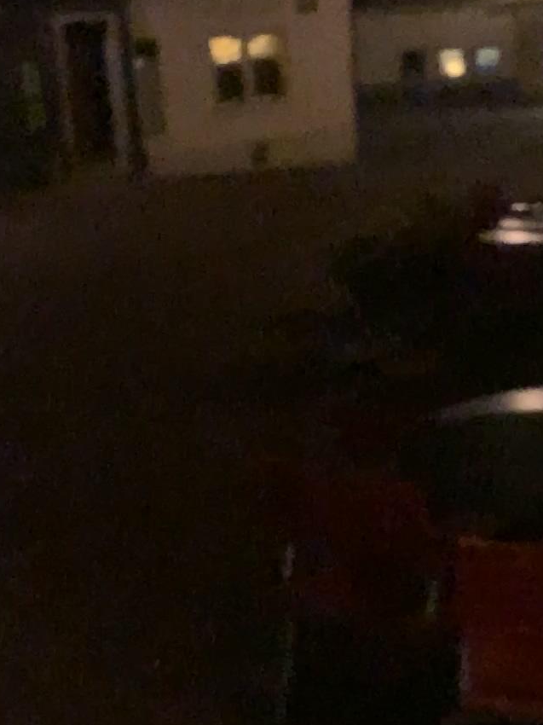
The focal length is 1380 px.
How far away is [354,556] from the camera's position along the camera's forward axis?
10.1ft

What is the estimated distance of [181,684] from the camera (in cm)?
374

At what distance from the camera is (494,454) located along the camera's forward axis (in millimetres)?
3080

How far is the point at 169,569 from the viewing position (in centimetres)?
460

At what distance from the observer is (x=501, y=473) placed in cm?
306
